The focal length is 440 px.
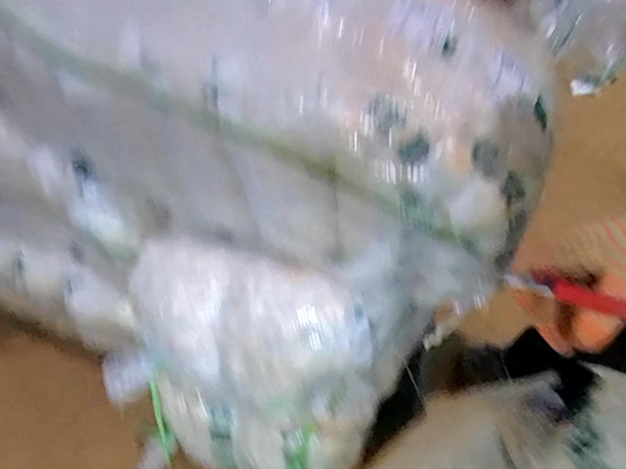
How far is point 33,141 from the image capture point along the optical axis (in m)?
0.58

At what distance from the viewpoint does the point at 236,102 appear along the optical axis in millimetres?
331

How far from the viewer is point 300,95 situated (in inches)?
12.81

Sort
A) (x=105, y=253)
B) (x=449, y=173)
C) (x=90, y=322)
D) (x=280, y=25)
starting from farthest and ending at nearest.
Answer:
(x=90, y=322), (x=105, y=253), (x=280, y=25), (x=449, y=173)

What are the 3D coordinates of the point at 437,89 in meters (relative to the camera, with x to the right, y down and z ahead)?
(0.094, -0.107, 0.334)

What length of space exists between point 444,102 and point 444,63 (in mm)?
41

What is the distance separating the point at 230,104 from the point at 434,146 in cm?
15.0

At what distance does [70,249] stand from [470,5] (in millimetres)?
601

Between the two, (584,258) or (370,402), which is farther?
(370,402)

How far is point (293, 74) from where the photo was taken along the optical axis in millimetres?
333

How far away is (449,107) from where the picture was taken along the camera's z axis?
1.088 ft

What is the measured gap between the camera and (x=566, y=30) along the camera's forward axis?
0.52m

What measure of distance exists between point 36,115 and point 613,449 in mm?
651

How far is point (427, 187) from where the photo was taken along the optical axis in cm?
31.9

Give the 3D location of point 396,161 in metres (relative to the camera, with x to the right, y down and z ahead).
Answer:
(0.059, -0.051, 0.312)

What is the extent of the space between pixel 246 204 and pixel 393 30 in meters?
0.18

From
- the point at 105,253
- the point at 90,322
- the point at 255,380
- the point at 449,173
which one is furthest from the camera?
the point at 90,322

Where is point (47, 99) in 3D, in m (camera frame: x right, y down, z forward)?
(-0.298, -0.150, 0.534)

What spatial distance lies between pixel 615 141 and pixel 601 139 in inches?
2.03

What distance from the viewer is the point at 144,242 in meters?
0.52

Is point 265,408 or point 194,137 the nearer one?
point 194,137

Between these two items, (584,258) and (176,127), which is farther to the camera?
(176,127)

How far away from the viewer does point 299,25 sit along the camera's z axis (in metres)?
0.36
